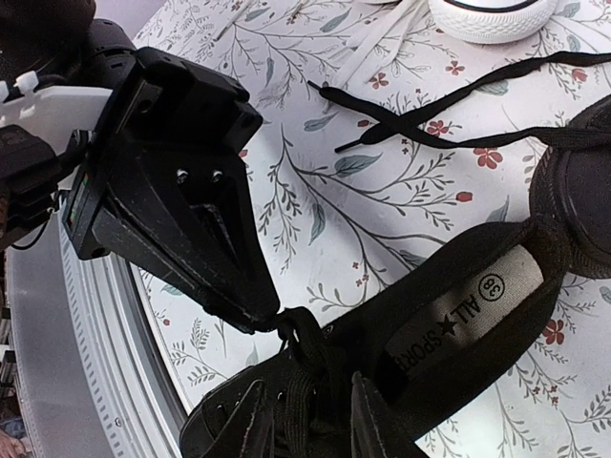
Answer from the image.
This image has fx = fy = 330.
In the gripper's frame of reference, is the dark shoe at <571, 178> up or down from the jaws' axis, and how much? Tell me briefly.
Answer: It's 6.1 cm up in the gripper's frame.
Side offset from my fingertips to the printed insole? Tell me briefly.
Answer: About 7.0 cm to the right.
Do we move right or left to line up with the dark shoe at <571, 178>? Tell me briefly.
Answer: I'm going with right.
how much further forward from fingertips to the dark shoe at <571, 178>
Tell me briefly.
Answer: Estimated 4.1 cm.
